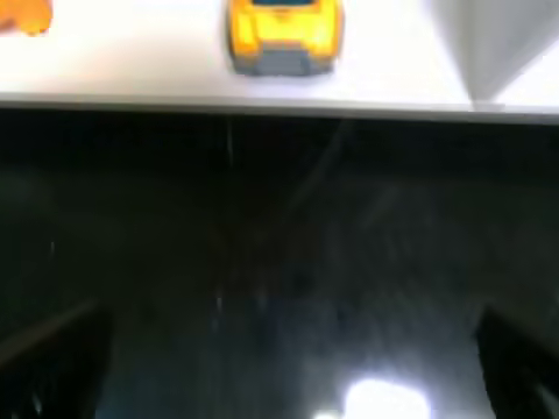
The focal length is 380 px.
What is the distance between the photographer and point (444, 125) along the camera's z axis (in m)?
0.32

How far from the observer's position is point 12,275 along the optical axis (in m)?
0.29

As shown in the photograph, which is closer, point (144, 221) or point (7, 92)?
point (7, 92)

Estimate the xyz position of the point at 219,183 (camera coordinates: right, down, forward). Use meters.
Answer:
(-0.049, -0.021, 0.309)

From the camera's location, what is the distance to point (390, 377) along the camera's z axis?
0.900 ft

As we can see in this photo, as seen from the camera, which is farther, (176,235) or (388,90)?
(176,235)

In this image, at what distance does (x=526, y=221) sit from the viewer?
0.983ft

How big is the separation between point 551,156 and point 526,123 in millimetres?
33

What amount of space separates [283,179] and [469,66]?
15.1 centimetres

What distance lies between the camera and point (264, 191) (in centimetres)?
30.7

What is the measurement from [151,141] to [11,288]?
0.526 feet

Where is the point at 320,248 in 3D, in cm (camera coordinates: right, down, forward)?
(3.2, 3.1, 29.7)

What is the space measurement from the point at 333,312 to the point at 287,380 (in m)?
0.06

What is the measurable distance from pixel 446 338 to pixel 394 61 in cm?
20.0

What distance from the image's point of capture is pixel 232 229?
0.30 m

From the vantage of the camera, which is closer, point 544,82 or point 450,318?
point 544,82

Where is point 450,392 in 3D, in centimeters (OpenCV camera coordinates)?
(12.3, 13.2, 27.1)

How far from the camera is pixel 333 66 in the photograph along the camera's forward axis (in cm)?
22.4

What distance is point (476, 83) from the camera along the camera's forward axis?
21.6cm

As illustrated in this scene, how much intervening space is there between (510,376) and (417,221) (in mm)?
225

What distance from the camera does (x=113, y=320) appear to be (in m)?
0.28
